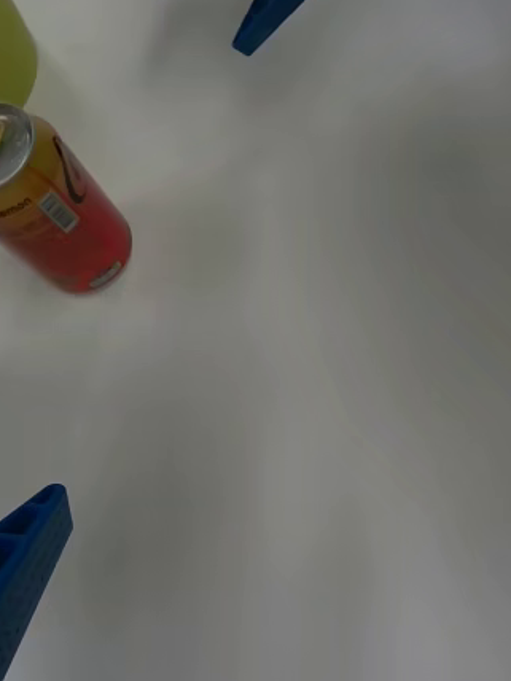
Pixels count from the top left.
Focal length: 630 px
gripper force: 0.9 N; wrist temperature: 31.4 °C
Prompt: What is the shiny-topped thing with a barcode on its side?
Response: a drink can

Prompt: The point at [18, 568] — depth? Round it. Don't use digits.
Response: Five inches.

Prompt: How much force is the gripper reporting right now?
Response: The gripper is reporting a force of 0.9 N.

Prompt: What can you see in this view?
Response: a drink can, part of a yellow-green object, two blue gripper fingers, a pale surface

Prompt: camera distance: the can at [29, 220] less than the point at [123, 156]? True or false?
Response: True.

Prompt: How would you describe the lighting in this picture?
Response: The lighting is rather dim, with soft shadows spread over the pale surface.

